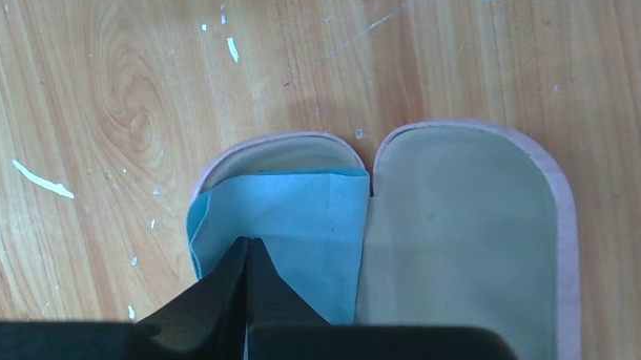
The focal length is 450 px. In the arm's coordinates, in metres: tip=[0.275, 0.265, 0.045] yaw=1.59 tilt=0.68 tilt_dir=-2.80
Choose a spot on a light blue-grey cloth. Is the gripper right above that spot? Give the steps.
Light blue-grey cloth: pixel (300, 210)
Going straight down, the gripper lands at: (270, 223)
Gap right in the picture ≈ 0.015 m
Gap up in the picture ≈ 0.013 m
Picture right, in the arm's axes = (cos(yaw), sin(yaw)) = (cos(1.59), sin(1.59)) = (-0.019, 1.000)
Picture up, in the arm's axes = (-sin(yaw), cos(yaw)) = (-1.000, -0.019)
Move = gap right · picture right + gap up · picture up = 0.015 · (-0.019, 1.000) + 0.013 · (-1.000, -0.019) = (-0.013, 0.015) m
Target = tip + move = (0.275, 0.265) + (-0.013, 0.015) = (0.262, 0.280) m
Distance to move = √((-0.013)² + 0.015²) = 0.01985 m
Lined up (within 0.02 m)? 0.01985 < 0.02, so yes
